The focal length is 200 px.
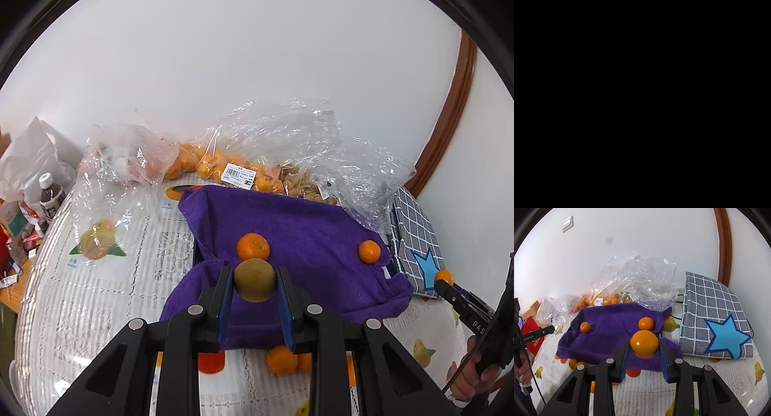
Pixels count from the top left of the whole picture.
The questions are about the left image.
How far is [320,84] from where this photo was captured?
343 millimetres

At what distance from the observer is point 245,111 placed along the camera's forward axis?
0.326 metres

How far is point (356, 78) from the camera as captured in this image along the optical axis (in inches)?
12.94

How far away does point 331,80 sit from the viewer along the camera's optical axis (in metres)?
0.335

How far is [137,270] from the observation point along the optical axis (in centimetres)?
20.1

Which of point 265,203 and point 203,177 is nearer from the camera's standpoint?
point 265,203

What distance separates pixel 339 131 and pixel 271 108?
0.721 ft

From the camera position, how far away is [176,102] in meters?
0.330

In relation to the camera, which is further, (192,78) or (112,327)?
(192,78)

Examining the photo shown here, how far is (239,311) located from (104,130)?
353 millimetres

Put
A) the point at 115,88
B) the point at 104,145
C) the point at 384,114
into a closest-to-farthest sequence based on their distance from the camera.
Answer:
the point at 104,145 → the point at 115,88 → the point at 384,114

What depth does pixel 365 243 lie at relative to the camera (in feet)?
1.003

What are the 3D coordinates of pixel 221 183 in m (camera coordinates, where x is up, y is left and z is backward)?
(0.073, 0.061, -0.359)

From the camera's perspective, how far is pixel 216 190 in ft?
0.944

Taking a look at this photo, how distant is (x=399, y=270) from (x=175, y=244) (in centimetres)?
40.2

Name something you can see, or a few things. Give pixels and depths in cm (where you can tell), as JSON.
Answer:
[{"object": "purple towel", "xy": [308, 224], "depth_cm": 33.8}, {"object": "brownish-green round fruit", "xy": [254, 279], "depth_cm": 10.7}, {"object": "bottle", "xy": [49, 194]}]

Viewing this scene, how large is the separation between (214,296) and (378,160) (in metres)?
0.345

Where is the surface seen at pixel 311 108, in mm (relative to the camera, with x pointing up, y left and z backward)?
(189, -95, -278)
